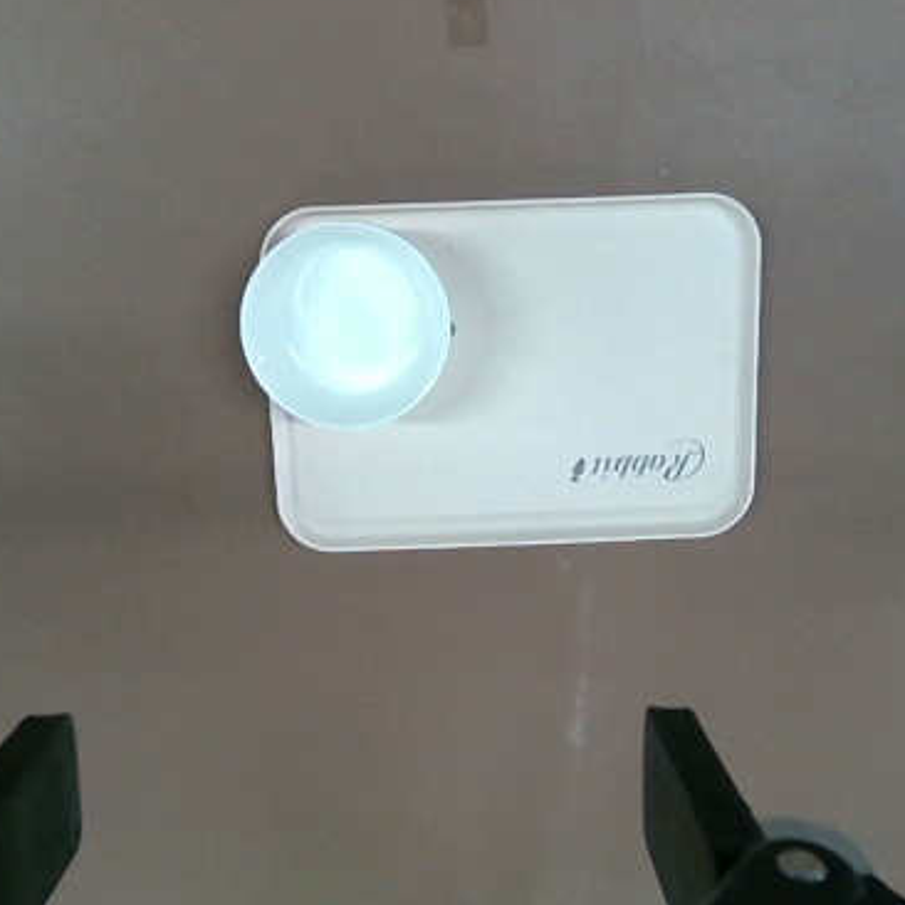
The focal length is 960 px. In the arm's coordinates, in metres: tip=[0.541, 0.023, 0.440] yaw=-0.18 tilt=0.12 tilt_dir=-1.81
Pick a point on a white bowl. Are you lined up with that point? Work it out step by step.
White bowl: pixel (344, 305)
Spot straight below the gripper: (413, 328)
Gap right in the image ≈ -0.041 m
Gap up in the image ≈ 0.014 m
Image right, in the arm's axes = (cos(yaw), sin(yaw)) = (cos(-0.18), sin(-0.18)) = (0.984, -0.179)
Image up, in the arm's axes = (-sin(yaw), cos(yaw)) = (0.179, 0.984)
Move = gap right · image right + gap up · image up = -0.041 · (0.984, -0.179) + 0.014 · (0.179, 0.984) = (-0.038, 0.021) m
Target = tip + move = (0.541, 0.023) + (-0.038, 0.021) = (0.503, 0.044) m
Distance to move = √((-0.038)² + 0.021²) = 0.043 m
Lined up (within 0.02 m)? 0.043 ≥ 0.02, so no
